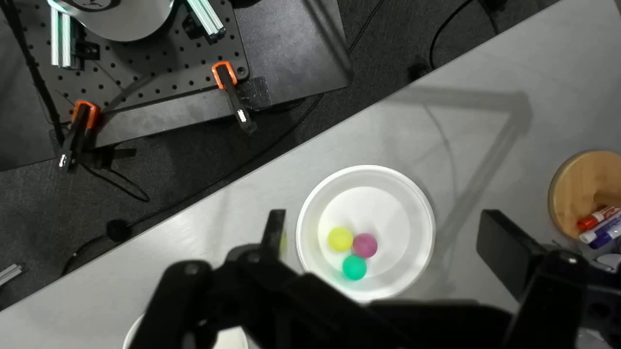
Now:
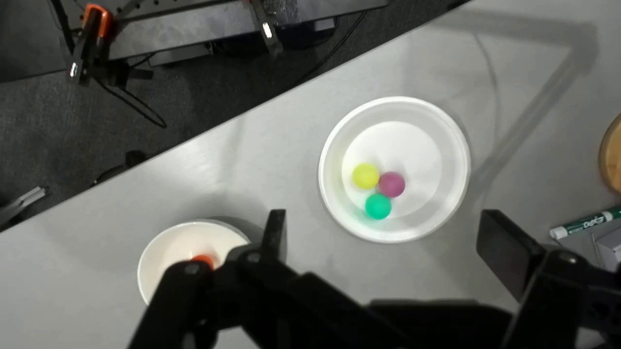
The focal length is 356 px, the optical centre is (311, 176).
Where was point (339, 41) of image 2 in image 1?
[312, 104]
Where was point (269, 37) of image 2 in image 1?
[243, 121]
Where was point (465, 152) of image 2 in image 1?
[429, 211]
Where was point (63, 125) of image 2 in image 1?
[43, 198]
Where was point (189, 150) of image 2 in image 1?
[173, 226]
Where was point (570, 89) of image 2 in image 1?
[514, 148]
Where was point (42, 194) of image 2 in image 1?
[19, 271]
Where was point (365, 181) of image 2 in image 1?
[340, 244]
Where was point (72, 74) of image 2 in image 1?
[61, 165]
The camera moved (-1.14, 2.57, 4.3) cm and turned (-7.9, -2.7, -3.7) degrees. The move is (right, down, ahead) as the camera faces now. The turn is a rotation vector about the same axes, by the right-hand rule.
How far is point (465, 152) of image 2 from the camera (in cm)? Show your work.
In image 1: (429, 211)
Lens distortion: small
Corrected for the turn = (429, 211) rotated by (7.9, 2.7, 3.7) degrees = (446, 170)
Disparity in x = 446 - 465 = -19 px
Pixels from centre = 446 - 311 = 135 px
Depth = (focal length × move right - pixels from centre × move ahead) / disparity = (356 × (-1.14) - 135 × 4.3) / (-19) = (-405.84 - 580.5) / (-19) = -986.34 / (-19) = 51.9 cm
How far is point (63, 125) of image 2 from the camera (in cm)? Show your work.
In image 1: (43, 198)
Lens distortion: small
Corrected for the turn = (43, 198) rotated by (7.9, 2.7, 3.7) degrees = (68, 133)
Disparity in y = 133 - 125 = 8 px, too small to triangulate
Depth by eye ≈ 126.7 cm
